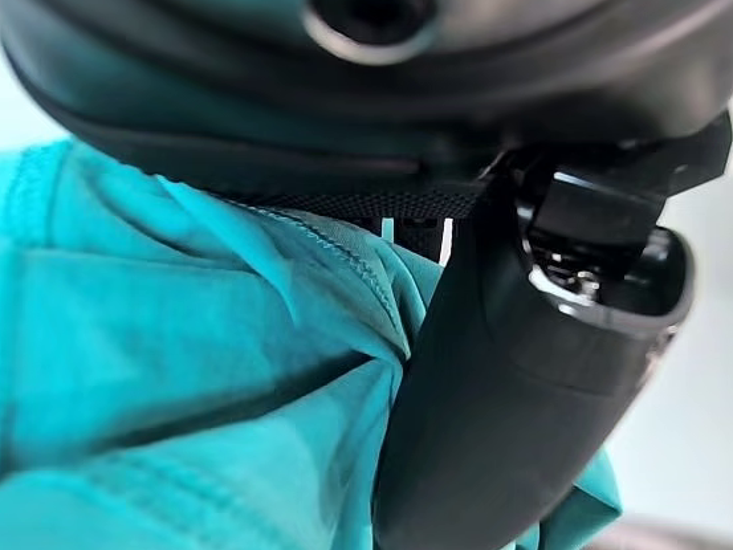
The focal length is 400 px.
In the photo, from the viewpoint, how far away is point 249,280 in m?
0.091

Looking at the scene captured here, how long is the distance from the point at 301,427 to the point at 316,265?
36mm

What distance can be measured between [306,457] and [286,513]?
0.036 ft

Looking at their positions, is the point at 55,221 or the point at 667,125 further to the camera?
the point at 55,221

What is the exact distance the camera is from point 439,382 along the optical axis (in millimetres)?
84

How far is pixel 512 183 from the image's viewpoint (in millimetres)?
72

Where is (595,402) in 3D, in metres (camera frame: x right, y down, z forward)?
(0.043, 0.024, 0.071)

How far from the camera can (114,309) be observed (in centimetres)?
8.9

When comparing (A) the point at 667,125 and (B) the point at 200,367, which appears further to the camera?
(B) the point at 200,367

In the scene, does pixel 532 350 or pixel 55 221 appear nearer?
pixel 532 350

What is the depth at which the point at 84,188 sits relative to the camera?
0.324ft

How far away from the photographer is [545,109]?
0.197ft

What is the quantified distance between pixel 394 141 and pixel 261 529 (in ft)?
0.245

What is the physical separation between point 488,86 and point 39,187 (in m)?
0.101

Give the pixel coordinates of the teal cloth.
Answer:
(155,398)

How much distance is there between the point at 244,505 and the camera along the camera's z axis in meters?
0.075

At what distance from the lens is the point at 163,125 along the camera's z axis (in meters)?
0.070

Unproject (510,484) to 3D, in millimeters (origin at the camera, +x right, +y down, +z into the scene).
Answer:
(32, 46, 84)
